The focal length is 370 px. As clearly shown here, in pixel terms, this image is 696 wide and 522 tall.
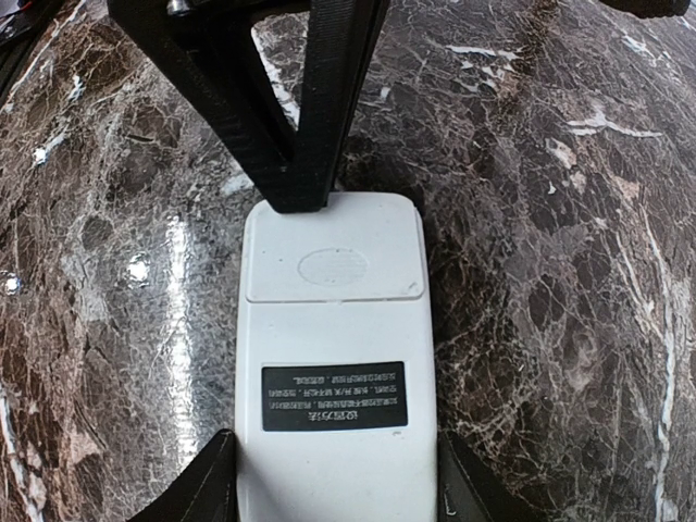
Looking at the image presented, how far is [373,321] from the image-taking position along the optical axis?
0.317ft

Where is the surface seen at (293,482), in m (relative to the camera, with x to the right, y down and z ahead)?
(-0.011, 0.055, 0.081)

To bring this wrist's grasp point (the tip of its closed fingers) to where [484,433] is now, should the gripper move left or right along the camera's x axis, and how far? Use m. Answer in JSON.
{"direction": "right", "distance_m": 0.044}

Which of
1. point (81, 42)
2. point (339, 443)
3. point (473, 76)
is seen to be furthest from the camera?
point (81, 42)

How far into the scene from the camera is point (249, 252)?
0.343 ft

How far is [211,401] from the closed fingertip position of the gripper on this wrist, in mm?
43

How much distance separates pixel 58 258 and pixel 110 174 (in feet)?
0.144

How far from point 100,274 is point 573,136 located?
210 millimetres

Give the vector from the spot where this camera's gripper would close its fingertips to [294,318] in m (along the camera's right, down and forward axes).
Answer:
(-0.012, -0.037, 0.004)

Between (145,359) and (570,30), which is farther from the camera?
(570,30)

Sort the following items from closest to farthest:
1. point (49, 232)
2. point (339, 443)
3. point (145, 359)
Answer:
point (339, 443)
point (145, 359)
point (49, 232)

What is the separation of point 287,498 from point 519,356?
0.268 feet

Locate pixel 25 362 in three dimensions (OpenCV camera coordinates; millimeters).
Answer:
(-128, 41, 112)

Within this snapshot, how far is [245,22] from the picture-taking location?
9.7cm

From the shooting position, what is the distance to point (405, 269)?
102 mm

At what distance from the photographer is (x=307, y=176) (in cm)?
9.7

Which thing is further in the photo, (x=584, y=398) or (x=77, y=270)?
(x=77, y=270)

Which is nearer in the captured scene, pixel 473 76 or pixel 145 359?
pixel 145 359

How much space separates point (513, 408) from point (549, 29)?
0.705ft

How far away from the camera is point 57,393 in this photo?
10.8 centimetres

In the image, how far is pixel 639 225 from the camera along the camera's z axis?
0.123 m

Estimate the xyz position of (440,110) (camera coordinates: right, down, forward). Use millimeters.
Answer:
(44, -65, 146)

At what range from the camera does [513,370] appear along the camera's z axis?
106mm

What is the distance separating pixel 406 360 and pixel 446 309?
30 mm

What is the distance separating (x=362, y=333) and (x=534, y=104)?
0.136m

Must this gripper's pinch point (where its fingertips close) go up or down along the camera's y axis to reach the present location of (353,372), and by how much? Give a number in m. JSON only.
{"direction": "up", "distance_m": 0.024}

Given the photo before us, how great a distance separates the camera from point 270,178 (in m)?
0.099
